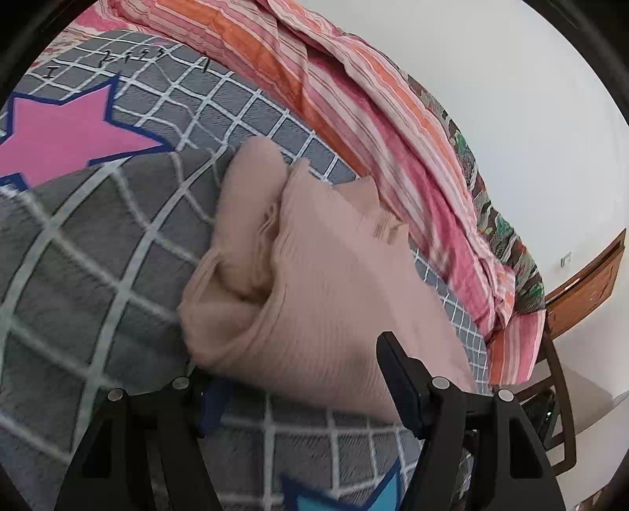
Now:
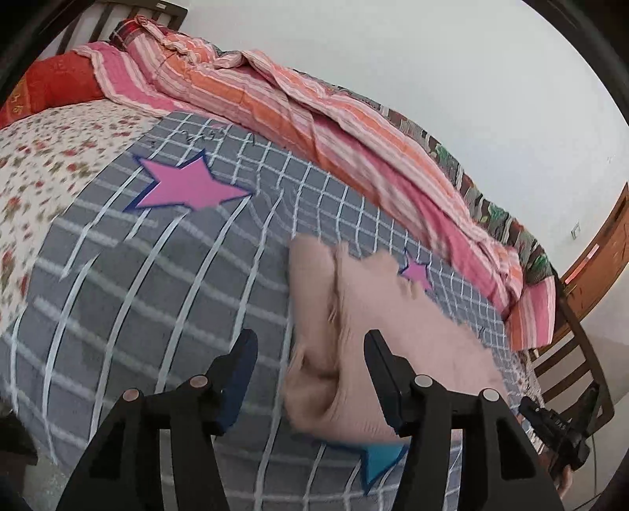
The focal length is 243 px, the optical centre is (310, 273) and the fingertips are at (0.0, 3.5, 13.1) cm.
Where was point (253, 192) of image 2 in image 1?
[171, 142]
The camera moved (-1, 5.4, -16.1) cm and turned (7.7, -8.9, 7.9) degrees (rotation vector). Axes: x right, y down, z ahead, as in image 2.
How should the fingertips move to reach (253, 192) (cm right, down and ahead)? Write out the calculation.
In image 1: (171, 142)
Lens distortion: too large to triangulate
Estimated depth ~ 32.8 cm
Right of the camera ~ -8.3 cm
Down from the camera ~ -11.7 cm
Offset = (right, down, depth) - fingertips = (-8.3, -11.7, 32.8) - (0.0, 3.5, 13.1) = (-8.3, -15.2, 19.7) cm
Is that point where the fingertips would close? no
